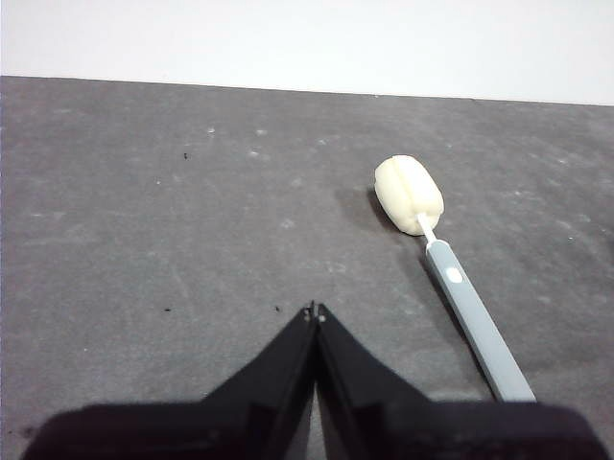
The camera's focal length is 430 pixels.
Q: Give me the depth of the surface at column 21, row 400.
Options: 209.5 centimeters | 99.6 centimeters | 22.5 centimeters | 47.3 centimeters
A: 22.5 centimeters
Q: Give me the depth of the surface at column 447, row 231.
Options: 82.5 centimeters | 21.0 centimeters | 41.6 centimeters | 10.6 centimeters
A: 41.6 centimeters
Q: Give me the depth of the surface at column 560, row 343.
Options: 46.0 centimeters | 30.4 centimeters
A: 30.4 centimeters
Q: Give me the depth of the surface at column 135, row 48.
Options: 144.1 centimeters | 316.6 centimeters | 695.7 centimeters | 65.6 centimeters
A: 65.6 centimeters
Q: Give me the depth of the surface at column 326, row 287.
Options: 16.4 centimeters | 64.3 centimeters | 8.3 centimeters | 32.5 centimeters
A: 32.5 centimeters
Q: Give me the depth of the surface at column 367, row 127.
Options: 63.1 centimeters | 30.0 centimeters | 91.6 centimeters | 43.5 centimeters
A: 63.1 centimeters
